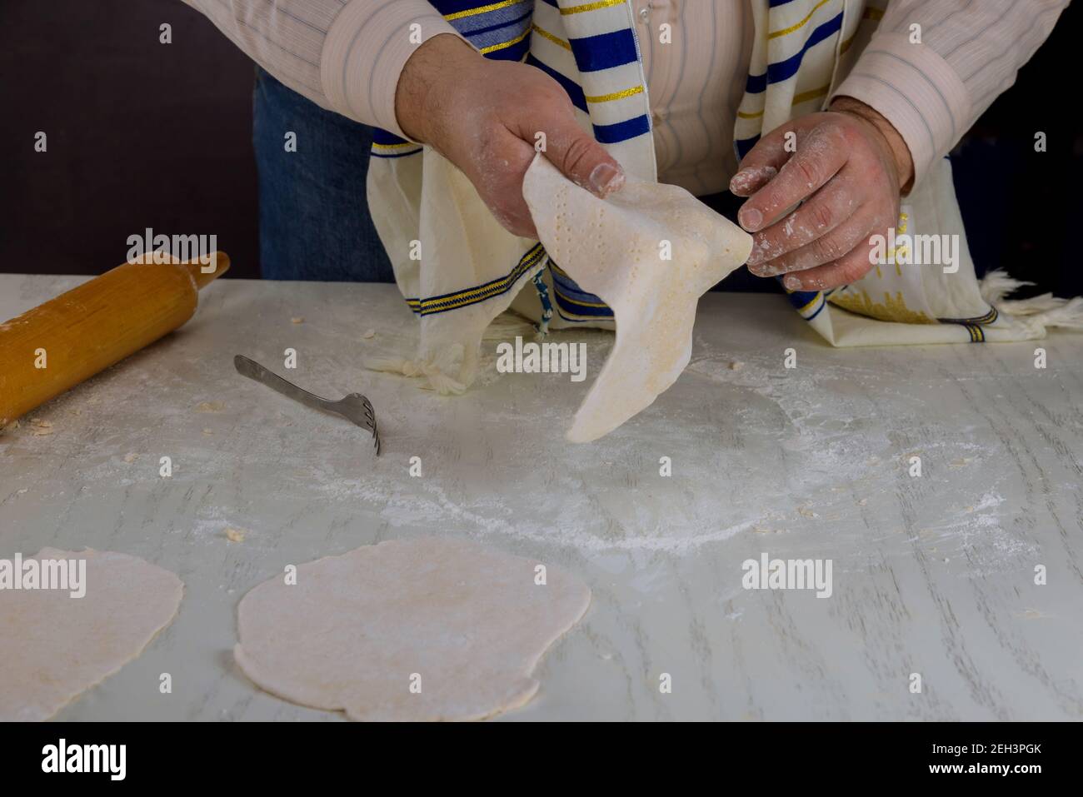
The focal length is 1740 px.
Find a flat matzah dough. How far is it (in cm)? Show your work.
Location: (406, 631)
Edge pixels: (234, 648), (581, 615)
Size in the image = √((581 - 234)² + (648 - 615)²) = 349 px
True size ≈ 18.0 cm
Depth = focal length · true size / size in the image = 1740 · 18.0 / 349 = 89.7 cm
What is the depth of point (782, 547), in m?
0.96
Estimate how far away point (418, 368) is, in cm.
115.8
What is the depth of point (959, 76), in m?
1.16
